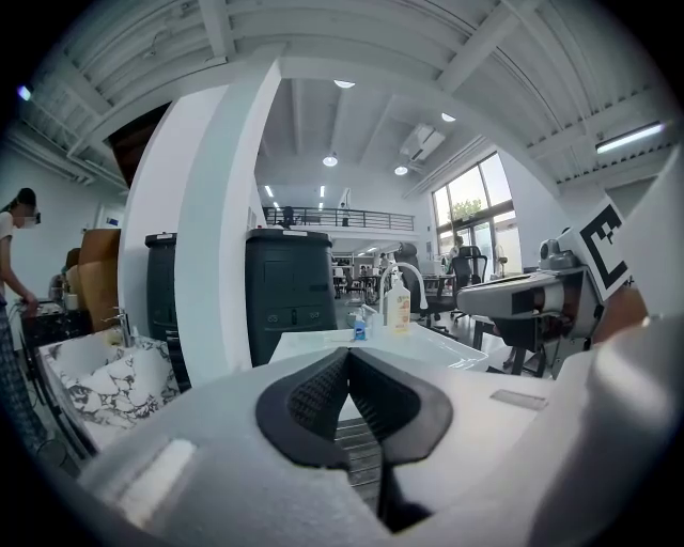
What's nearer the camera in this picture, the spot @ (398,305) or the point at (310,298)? The spot @ (398,305).
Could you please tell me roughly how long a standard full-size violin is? About 60 cm
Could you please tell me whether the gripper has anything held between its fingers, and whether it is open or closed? The gripper is partly open, with its fingertips close together and nothing held between them.
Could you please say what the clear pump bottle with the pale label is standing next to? A small blue bottle
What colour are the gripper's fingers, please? The gripper's fingers are black.
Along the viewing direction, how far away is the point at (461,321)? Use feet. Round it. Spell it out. Seven feet.
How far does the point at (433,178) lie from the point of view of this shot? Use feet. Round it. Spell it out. Eighteen feet.
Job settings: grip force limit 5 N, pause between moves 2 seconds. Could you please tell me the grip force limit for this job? The grip force limit for this job is 5 N.
